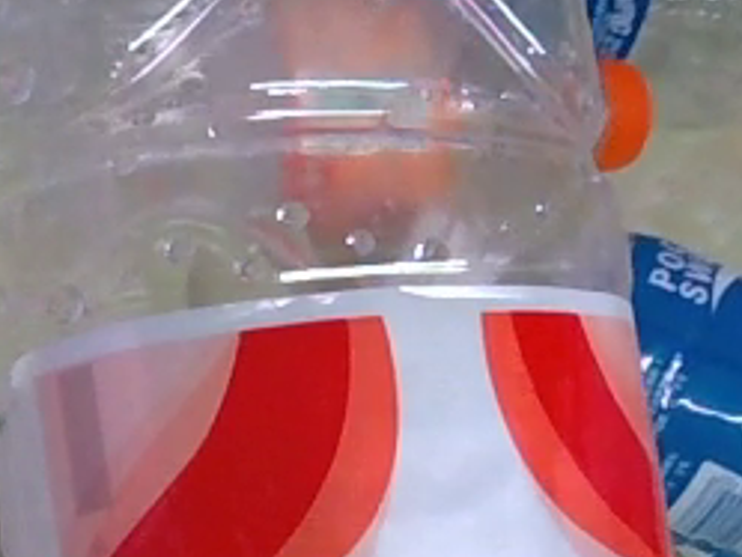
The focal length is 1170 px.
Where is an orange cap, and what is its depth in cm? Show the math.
Position in the image: (627, 90)
Edges: (623, 165), (626, 64)
Span in pixels = √((626 - 623)² + (165 - 64)²) = 101 px
True span ≈ 2.6 cm
Distance from the camera = focal length · true span / span in pixels = 1170 · 2.6 / 101 = 30.1 cm
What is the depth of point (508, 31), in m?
0.094
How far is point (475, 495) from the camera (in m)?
0.082
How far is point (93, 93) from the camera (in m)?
0.090
